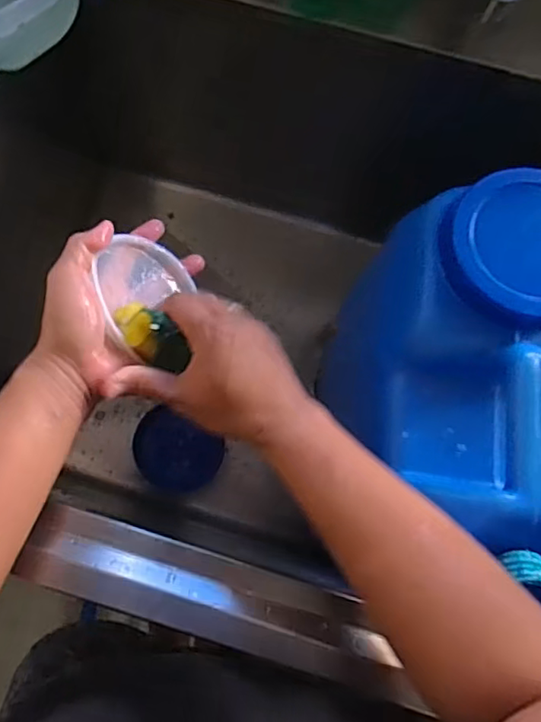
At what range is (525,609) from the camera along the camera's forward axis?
0.332m

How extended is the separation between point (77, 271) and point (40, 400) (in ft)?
0.307

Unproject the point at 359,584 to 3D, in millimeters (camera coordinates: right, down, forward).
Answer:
(50, 130, 365)

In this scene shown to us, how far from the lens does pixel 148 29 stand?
779 millimetres

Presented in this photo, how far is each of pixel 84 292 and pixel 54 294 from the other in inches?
0.81

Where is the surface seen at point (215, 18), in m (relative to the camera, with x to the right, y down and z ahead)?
(-0.077, -0.475, 0.801)

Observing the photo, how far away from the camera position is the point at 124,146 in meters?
0.850

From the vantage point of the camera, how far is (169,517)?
819 millimetres

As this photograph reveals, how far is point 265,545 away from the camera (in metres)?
0.805

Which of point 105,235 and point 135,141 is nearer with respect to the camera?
point 105,235

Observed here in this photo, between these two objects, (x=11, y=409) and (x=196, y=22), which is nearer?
(x=11, y=409)

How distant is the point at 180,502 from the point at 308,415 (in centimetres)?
47.0

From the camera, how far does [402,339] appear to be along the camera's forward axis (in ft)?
1.668

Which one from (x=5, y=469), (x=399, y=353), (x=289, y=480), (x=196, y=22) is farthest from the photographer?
(x=196, y=22)

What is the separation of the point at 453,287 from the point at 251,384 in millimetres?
183

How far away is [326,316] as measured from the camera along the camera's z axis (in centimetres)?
86.0

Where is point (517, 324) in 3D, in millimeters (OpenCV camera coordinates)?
(183, -28, 474)

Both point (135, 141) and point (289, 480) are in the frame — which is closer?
point (289, 480)

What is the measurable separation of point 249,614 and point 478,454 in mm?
212

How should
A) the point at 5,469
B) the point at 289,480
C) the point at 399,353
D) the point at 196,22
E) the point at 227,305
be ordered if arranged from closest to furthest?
the point at 5,469 → the point at 289,480 → the point at 227,305 → the point at 399,353 → the point at 196,22

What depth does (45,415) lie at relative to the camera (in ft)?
1.220

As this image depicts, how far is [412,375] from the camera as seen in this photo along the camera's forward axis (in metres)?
0.495

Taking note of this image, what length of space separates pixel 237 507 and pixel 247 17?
0.676 metres
